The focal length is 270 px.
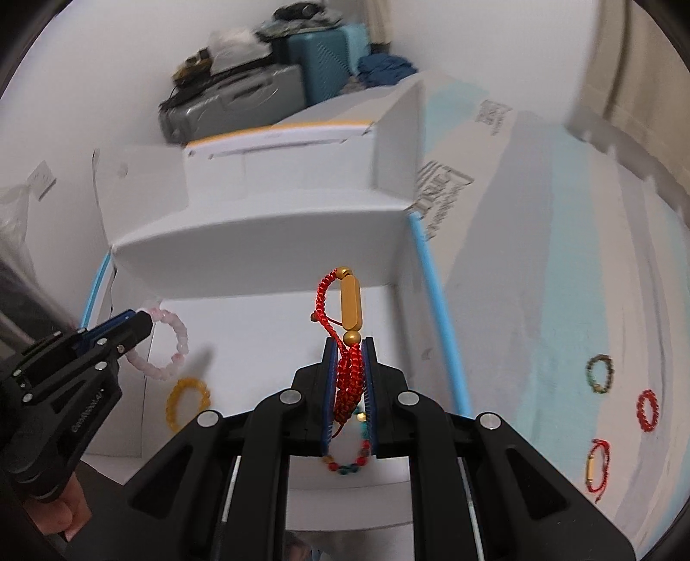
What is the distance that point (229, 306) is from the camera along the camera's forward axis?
0.308m

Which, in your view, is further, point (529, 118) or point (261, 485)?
point (529, 118)

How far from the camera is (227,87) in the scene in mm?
550

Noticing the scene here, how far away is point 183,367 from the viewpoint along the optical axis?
26.2 cm

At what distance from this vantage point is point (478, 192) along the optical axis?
1.469ft

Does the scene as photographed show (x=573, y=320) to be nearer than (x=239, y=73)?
Yes

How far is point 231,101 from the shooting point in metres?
0.560

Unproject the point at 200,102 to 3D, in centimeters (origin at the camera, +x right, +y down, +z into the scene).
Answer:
(-40.0, -47.0, 49.7)

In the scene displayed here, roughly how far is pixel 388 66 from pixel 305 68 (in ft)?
1.143

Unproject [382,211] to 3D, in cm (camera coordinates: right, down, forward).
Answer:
(2.6, -6.2, 22.7)

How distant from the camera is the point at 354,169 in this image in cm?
42.3

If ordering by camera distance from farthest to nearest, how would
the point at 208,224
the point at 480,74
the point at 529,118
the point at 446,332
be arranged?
the point at 480,74, the point at 529,118, the point at 208,224, the point at 446,332

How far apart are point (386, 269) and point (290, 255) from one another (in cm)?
10.6

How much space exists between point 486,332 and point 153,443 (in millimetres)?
426

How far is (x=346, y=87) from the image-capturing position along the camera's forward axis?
0.835m

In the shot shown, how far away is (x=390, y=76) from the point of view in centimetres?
80.9

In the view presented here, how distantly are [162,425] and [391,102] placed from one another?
961 mm

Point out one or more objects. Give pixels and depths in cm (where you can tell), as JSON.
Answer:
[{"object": "yellow bead bracelet", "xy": [188, 404]}, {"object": "multicoloured bead bracelet", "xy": [349, 462]}, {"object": "dark green bracelet", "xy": [600, 373]}, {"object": "red bead bracelet", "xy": [648, 410]}, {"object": "gold tube bead", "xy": [352, 309], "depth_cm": 12.5}]
